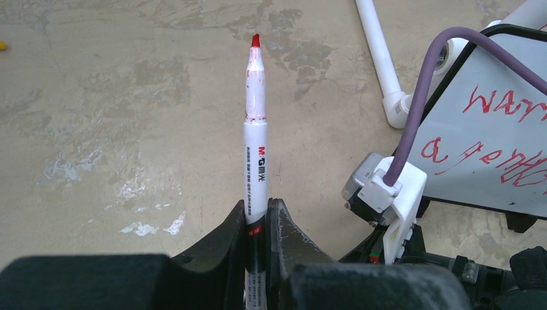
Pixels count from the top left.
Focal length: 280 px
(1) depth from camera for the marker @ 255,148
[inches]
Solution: 4.4 inches.
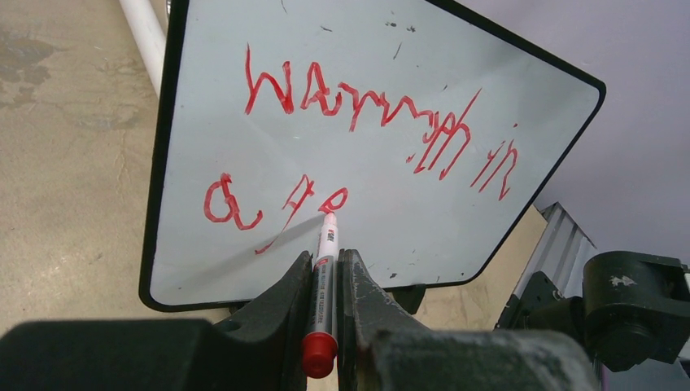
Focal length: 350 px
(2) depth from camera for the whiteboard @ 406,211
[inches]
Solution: 9.8 inches.
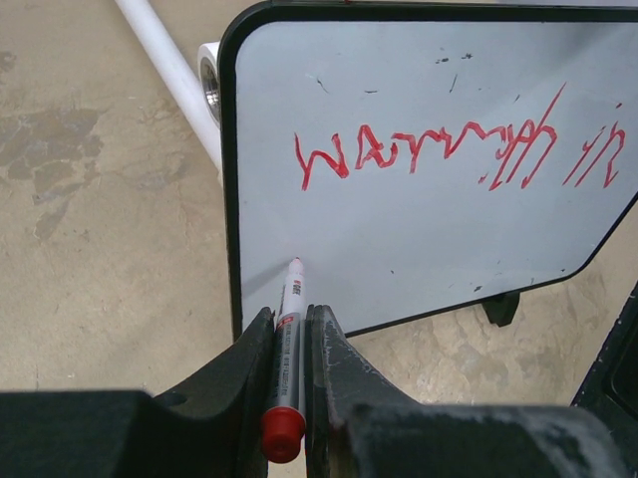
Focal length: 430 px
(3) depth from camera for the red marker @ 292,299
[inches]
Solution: 5.8 inches.
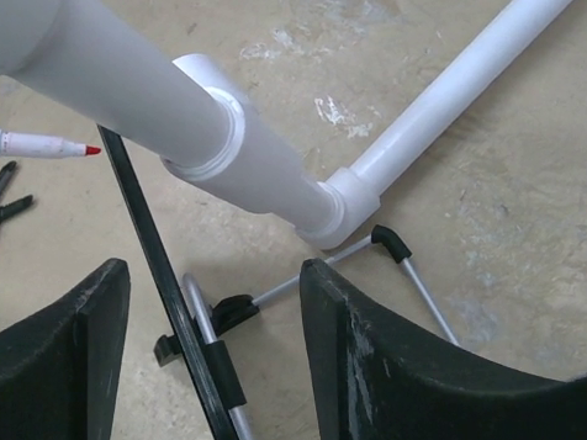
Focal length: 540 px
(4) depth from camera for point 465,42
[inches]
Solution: 13.9 inches.
